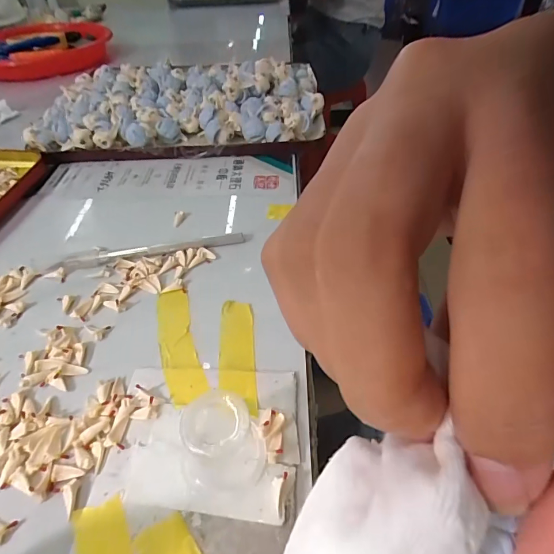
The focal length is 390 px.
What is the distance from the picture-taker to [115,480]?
0.570ft

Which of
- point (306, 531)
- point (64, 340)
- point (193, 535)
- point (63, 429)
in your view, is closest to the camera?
point (306, 531)

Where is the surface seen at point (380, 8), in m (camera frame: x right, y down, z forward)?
(0.324, -0.839, 1.208)

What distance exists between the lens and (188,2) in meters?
0.88

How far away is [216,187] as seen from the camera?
346 millimetres

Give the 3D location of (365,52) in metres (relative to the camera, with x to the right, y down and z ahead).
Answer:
(0.270, -0.688, 1.180)

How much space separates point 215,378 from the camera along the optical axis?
0.21m

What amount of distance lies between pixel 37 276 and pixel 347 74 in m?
1.17

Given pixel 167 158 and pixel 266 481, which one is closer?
pixel 266 481

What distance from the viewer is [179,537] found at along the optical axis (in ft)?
0.51

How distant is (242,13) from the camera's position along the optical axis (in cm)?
91.7

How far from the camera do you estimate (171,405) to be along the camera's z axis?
0.20 meters

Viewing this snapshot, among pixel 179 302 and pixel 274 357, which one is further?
pixel 179 302

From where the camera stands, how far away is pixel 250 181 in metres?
0.35

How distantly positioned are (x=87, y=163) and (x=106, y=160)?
0.02 meters

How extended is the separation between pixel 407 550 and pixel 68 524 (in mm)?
161

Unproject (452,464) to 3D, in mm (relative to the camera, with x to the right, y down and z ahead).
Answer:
(31, 33, 67)

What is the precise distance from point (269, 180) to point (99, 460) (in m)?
0.26

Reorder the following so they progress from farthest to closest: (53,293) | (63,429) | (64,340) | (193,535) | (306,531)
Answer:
(53,293) → (64,340) → (63,429) → (193,535) → (306,531)

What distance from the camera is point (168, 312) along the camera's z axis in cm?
24.5

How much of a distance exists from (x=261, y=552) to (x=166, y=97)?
16.99 inches

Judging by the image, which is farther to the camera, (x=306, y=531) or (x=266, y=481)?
(x=266, y=481)

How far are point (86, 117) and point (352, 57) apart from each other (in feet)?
3.24
